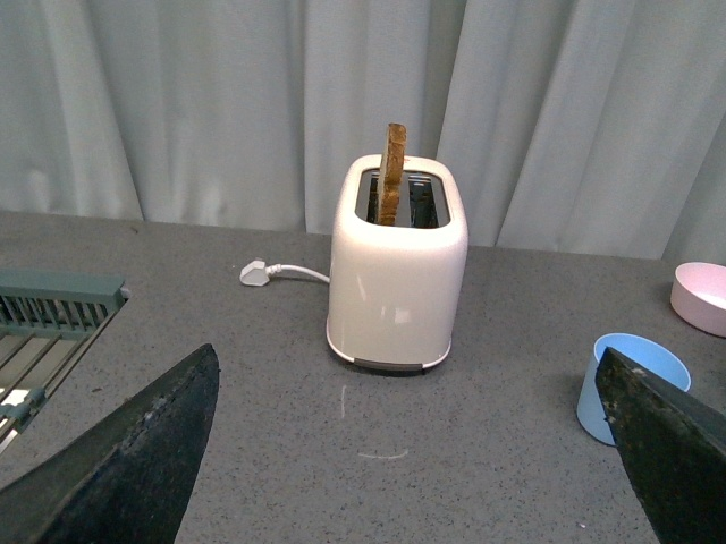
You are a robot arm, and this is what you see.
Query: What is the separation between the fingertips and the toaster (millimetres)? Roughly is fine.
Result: ~307mm
